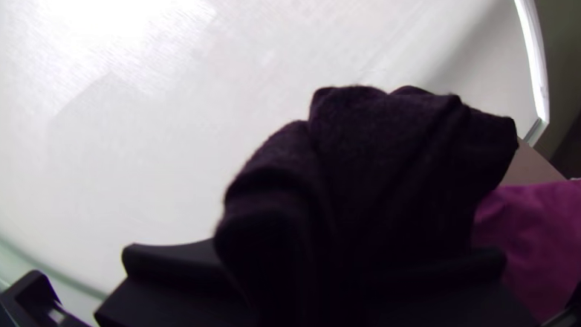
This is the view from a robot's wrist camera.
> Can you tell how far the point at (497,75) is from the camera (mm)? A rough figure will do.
405
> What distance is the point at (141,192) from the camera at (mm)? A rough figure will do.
389
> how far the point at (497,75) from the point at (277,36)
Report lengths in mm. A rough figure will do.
492
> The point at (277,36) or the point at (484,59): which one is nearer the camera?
point at (277,36)
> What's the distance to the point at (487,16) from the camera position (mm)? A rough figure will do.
316
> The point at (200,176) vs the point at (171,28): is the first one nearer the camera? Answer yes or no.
No
